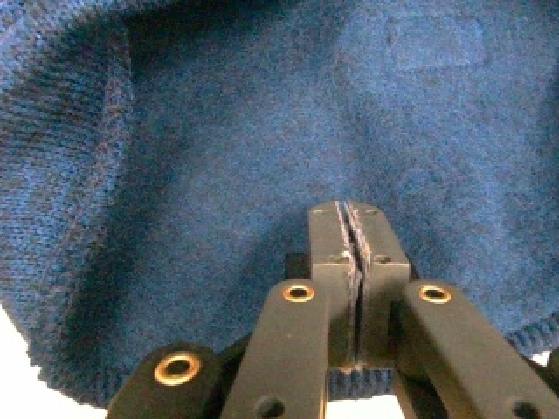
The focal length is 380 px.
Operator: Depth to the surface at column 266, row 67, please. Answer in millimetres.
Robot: I'd estimate 111 millimetres.
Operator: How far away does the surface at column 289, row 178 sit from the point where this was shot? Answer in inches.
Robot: Maybe 4.5 inches.
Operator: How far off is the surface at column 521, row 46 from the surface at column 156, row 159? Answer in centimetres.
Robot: It's about 12.3 centimetres.
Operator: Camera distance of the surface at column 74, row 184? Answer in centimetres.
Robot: The camera is 10.1 centimetres from the surface at column 74, row 184.
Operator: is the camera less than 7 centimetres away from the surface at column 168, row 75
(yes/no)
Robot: No
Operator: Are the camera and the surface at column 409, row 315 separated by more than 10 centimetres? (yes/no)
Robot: No
